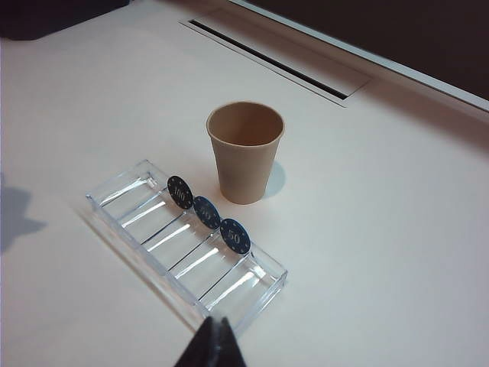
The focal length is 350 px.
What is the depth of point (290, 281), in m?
0.33
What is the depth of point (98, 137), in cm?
45.4
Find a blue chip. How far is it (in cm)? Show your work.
Pixel: (234, 236)
Endpoints: (222, 220), (248, 252)
Apparent size = √((248 - 222)² + (252 - 220)²) = 41 px
Actual size ≈ 3.8 cm
Distance from the camera = focal length · actual size / apparent size = 350 · 3.8 / 41 = 32.4 cm
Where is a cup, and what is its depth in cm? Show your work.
Pixel: (245, 130)
Endpoints: (239, 101), (261, 196)
Apparent size = √((261 - 239)² + (196 - 101)²) = 98 px
Actual size ≈ 10.5 cm
Distance from the camera = focal length · actual size / apparent size = 350 · 10.5 / 98 = 37.5 cm
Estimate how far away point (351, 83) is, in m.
0.57
